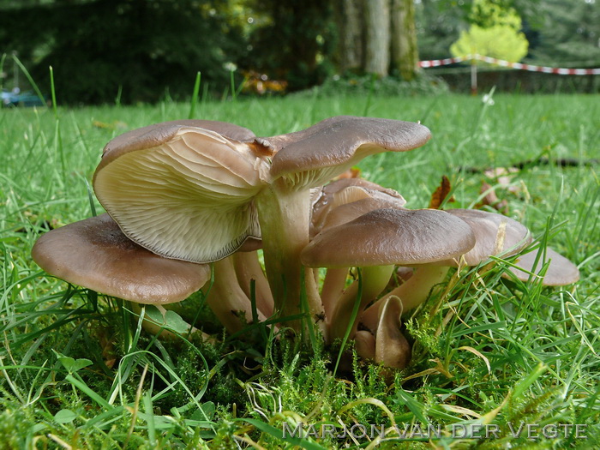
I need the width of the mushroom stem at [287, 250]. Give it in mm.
20 mm.
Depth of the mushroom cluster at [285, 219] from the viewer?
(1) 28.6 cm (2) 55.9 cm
(1)
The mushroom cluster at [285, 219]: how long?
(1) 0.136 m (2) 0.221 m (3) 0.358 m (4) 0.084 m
(2)
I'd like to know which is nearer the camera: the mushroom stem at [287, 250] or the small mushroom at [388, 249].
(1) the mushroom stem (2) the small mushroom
(2)
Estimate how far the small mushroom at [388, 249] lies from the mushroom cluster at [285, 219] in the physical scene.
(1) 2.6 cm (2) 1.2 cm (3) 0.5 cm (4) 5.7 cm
(4)
